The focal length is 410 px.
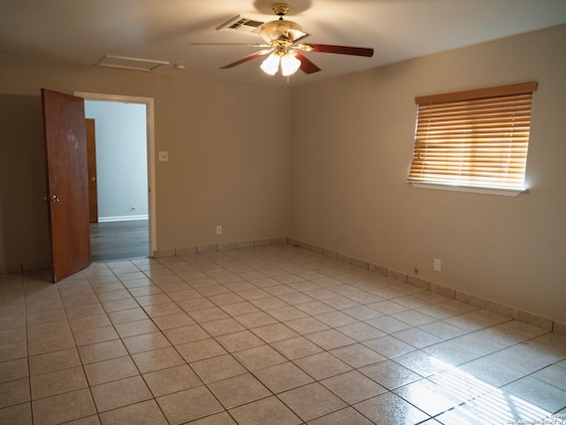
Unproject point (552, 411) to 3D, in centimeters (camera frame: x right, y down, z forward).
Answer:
(145, 107, 224)

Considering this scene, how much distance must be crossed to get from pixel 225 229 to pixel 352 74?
2669 millimetres

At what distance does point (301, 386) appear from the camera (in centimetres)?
239

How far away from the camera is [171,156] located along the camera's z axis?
5.25 metres

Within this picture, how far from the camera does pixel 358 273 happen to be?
476 cm

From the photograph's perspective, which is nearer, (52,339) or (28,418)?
(28,418)

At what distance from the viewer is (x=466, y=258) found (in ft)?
12.6

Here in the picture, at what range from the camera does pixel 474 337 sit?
10.2 feet

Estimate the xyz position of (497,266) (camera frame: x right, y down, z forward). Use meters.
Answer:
(1.86, 0.47, 3.59)

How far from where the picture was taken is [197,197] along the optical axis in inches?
217

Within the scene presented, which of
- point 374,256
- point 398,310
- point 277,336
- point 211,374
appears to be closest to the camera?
point 211,374

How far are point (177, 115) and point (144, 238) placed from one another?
7.34 feet

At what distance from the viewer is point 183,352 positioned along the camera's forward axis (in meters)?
2.76

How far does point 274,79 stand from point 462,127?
2570mm

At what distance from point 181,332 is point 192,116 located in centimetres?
316

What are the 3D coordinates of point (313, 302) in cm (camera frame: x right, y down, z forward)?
(28, 83, 380)

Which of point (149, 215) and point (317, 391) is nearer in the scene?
point (317, 391)

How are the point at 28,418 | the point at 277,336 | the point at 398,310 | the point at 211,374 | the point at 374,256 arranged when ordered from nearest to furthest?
the point at 28,418
the point at 211,374
the point at 277,336
the point at 398,310
the point at 374,256

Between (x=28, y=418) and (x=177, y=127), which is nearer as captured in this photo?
(x=28, y=418)

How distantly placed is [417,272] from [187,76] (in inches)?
143

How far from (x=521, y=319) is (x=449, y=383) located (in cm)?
139

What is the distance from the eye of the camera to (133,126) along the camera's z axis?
8088 mm

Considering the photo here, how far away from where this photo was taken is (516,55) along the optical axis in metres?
3.35
